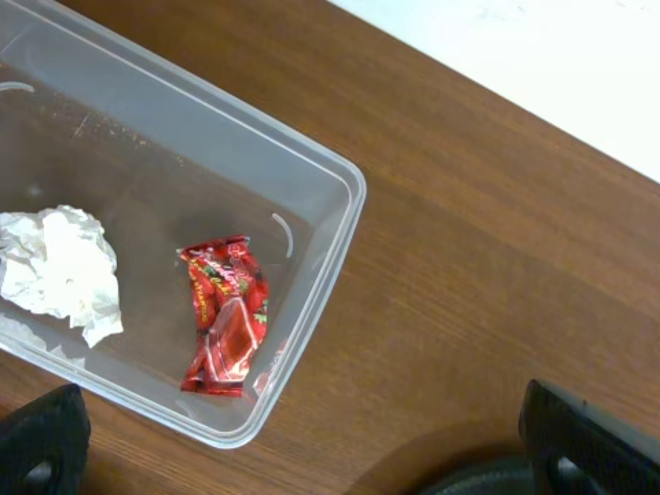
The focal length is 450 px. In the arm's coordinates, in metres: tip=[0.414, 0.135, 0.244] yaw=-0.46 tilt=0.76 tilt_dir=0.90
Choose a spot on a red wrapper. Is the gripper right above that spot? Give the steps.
Red wrapper: pixel (228, 283)
Spot straight below the gripper: (242, 385)
Error right in the image ≈ -0.012 m
Error up in the image ≈ 0.070 m
Image right, in the arm's axes = (cos(yaw), sin(yaw)) = (cos(-0.46), sin(-0.46)) = (0.896, -0.444)
Image up, in the arm's axes = (-sin(yaw), cos(yaw)) = (0.444, 0.896)
Move = error right * image right + error up * image up = -0.012 * (0.896, -0.444) + 0.070 * (0.444, 0.896) = (0.020, 0.068) m
New position = tip + move = (0.414, 0.135) + (0.020, 0.068) = (0.434, 0.203) m
Distance to move = sqrt(0.020^2 + 0.068^2) = 0.071 m
Lined up (within 0.02 m)? 0.071 >= 0.02, so no
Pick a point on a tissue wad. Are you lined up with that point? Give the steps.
Tissue wad: pixel (57, 281)
Spot straight below the gripper: (242, 385)
Error right in the image ≈ -0.125 m
Error up in the image ≈ 0.065 m
Image right, in the arm's axes = (cos(yaw), sin(yaw)) = (cos(-0.46), sin(-0.46)) = (0.896, -0.444)
Image up, in the arm's axes = (-sin(yaw), cos(yaw)) = (0.444, 0.896)
Move = error right * image right + error up * image up = -0.125 * (0.896, -0.444) + 0.065 * (0.444, 0.896) = (-0.083, 0.114) m
New position = tip + move = (0.414, 0.135) + (-0.083, 0.114) = (0.331, 0.249) m
Distance to move = sqrt((-0.083)^2 + 0.114^2) = 0.141 m
Lined up (within 0.02 m)? 0.141 >= 0.02, so no
